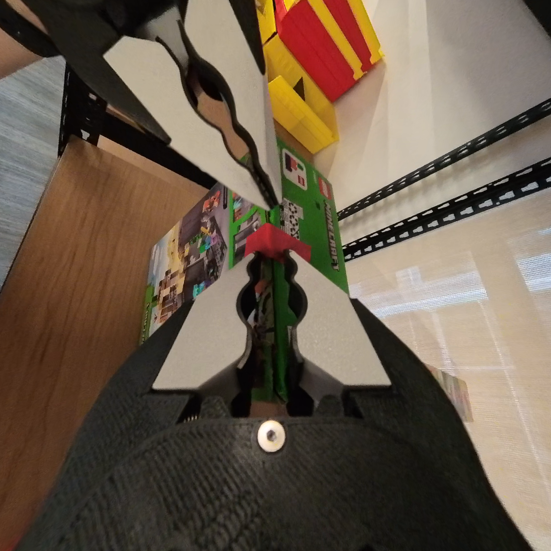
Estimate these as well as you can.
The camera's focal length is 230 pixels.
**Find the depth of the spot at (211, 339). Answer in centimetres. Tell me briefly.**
Maybe 7.8 centimeters.

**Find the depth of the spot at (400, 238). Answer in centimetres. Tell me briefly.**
Maybe 55.7 centimeters.

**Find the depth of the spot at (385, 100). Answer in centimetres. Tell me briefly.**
Maybe 69.5 centimeters.

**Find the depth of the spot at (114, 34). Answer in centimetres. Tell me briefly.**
Maybe 10.2 centimeters.

